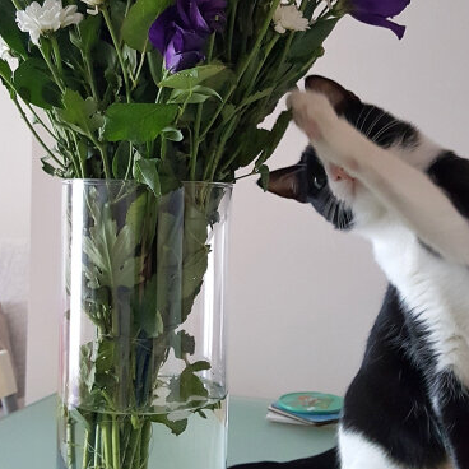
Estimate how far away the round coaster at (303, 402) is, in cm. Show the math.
Edges: (274, 402), (343, 402)
Actual size ≈ 10.3 cm
Apparent size = 343 − 274 = 69 px
Focal length ≈ 760 px
Distance from the camera = focal length × actual size / apparent size = 760 × 10.3 / 69 = 113.4 cm
